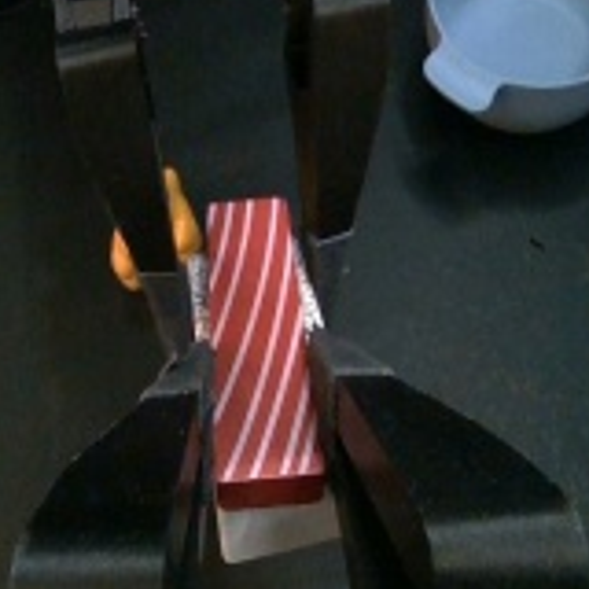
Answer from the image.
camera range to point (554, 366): 31.1 centimetres
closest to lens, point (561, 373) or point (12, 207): point (561, 373)
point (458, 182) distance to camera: 35.9 centimetres
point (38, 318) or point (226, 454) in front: point (226, 454)
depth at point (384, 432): 9.7 centimetres
